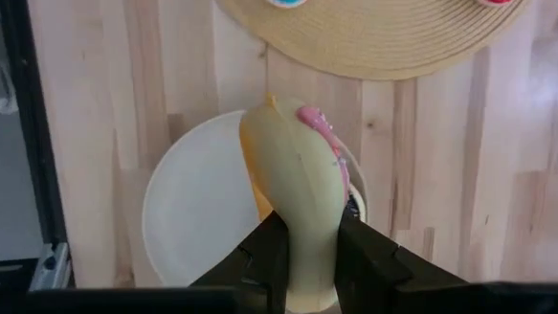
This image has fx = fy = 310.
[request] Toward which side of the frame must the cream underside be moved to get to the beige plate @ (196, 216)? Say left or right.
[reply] left
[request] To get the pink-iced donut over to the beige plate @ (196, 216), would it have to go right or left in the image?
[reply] left
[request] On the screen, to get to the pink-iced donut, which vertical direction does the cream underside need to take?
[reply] up
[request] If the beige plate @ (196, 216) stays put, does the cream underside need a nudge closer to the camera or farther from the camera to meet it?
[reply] farther
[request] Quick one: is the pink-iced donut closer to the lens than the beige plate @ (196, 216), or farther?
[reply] closer
